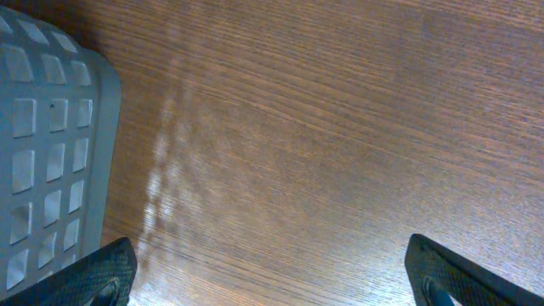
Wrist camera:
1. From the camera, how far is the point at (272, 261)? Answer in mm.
256 mm
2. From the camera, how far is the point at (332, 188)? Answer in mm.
232 mm
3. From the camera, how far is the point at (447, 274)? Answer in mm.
74 mm
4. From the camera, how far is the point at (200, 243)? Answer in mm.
270 mm
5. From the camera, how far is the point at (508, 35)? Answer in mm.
187 mm
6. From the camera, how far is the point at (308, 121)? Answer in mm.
226 mm
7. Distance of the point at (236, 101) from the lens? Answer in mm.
237 mm
